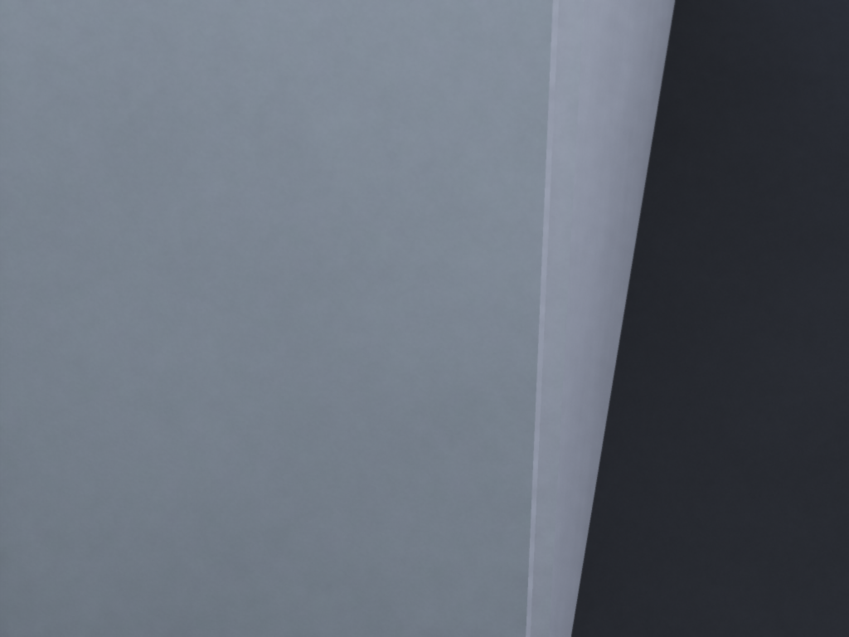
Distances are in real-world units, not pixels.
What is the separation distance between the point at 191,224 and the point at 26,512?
0.078 metres

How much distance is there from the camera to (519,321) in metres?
0.270

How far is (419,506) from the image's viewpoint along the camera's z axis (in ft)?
0.981

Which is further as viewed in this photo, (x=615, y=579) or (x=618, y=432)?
(x=618, y=432)

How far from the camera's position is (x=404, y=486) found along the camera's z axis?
297 mm

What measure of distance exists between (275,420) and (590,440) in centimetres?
12.1

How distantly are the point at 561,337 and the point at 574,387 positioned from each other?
3.9 centimetres

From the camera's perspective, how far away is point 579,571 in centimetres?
41.3

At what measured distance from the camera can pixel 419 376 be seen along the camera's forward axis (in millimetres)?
281

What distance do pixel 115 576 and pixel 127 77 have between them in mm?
109

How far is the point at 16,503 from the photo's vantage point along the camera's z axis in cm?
31.8

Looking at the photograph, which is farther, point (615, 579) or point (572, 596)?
point (615, 579)

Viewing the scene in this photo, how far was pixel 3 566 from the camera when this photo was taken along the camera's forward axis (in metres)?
0.329

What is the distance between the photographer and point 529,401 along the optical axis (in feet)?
0.918

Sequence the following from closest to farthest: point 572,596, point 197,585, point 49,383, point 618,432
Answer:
point 49,383 → point 197,585 → point 572,596 → point 618,432

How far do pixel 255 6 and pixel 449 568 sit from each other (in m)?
0.111

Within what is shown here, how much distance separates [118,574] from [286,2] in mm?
128

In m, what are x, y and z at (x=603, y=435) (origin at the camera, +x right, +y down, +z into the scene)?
(0.047, 0.030, 0.456)

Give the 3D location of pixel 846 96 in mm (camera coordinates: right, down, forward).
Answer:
(144, -76, 596)

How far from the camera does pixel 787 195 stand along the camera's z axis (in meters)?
0.549

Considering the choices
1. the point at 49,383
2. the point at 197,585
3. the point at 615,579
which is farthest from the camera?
the point at 615,579

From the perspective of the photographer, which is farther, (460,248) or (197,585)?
(197,585)

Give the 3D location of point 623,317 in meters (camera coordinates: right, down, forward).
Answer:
(0.057, 0.000, 0.501)
